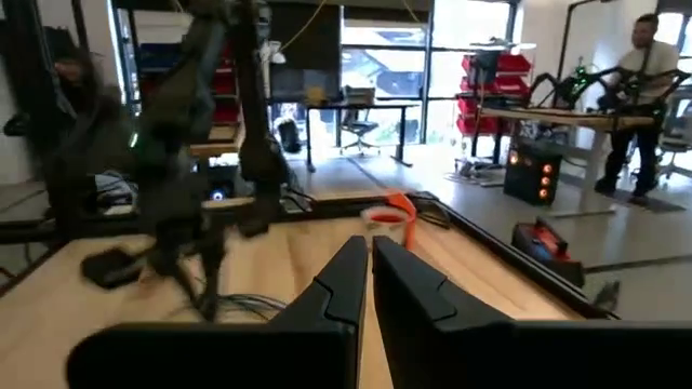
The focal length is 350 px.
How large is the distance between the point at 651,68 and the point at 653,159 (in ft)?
2.343

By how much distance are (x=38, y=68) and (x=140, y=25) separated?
2.837 metres

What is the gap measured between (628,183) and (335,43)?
114.10 inches

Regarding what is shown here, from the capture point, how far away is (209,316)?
1.313 ft

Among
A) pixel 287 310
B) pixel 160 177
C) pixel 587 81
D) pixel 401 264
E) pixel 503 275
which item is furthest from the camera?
pixel 587 81

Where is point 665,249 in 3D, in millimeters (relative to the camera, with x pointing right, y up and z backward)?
(1995, -338, -2165)

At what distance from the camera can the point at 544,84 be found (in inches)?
128.39

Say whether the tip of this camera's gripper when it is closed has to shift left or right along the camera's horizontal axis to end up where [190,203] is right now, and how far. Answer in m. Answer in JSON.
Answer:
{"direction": "left", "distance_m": 0.177}

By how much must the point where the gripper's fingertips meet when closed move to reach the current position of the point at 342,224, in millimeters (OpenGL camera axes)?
(-18, -37, -554)

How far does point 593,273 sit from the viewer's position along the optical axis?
6.296 feet

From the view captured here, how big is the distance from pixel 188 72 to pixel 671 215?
3.491 metres

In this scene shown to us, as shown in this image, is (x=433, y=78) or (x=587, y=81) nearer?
(x=587, y=81)

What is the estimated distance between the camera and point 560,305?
433 mm

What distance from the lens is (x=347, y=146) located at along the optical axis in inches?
148.83

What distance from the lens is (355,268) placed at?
80 millimetres

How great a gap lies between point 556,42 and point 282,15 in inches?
102.03

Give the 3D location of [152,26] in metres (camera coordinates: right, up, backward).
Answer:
(-1.588, 1.388, -2.856)

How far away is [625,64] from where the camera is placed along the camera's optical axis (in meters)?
2.753

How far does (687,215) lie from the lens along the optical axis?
8.667ft

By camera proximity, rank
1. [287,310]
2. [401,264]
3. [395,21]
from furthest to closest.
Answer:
[395,21], [401,264], [287,310]

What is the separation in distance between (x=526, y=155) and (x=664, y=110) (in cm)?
98.6

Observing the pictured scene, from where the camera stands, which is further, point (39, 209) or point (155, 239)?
point (39, 209)

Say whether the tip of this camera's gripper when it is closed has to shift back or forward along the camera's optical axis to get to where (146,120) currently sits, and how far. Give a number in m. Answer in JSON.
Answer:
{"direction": "forward", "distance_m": 0.262}

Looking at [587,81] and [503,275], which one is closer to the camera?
[503,275]

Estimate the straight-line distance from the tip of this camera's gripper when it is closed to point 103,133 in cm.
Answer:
34.3

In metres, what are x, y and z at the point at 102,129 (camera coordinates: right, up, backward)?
(-0.236, 0.064, -0.336)

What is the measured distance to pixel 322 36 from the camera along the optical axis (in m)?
3.343
